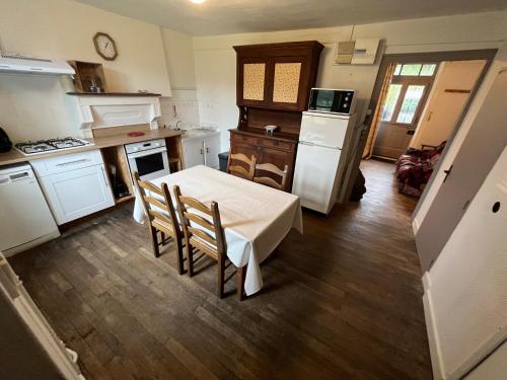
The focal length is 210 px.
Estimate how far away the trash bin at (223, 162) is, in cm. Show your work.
Edge pixels: (224, 152), (222, 171)
Actual span: about 36.9 cm
Span in pixels = sqrt((224 - 222)^2 + (171 - 152)^2) = 19 px
Depth = focal length * actual span / span in pixels = 210 * 36.9 / 19 = 407.8 cm
